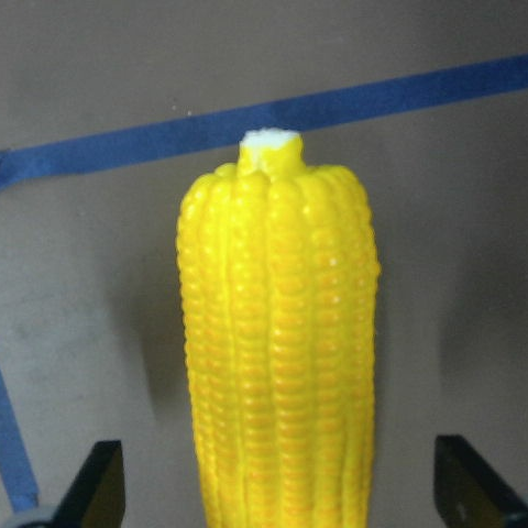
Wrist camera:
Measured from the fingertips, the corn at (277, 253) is 2.9 in away.
